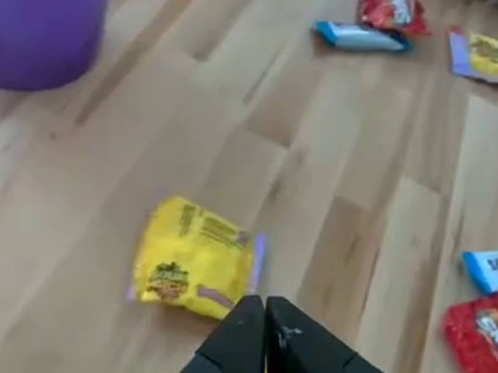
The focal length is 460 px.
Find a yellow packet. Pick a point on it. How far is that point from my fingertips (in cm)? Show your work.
Where the fingertips would meet: at (268, 320), depth ≈ 11.0 cm
Yellow packet: at (197, 271), depth ≈ 25.3 cm
Ahead = object depth - fingertip depth = 25.3 - 11.0 = 14.3 cm
Right of the fingertips ≈ -2.6 cm
Down from the fingertips ≈ -0.2 cm
Total distance = sqrt(ahead^2 + right^2 + down^2) = sqrt(14.3^2 + (-2.6)^2 + (-0.2)^2) = 14.5 cm
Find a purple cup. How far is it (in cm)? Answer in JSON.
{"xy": [18, 31], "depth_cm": 26.6}
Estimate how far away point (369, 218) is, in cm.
32.8
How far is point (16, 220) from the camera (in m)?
0.27
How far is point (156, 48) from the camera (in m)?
0.36
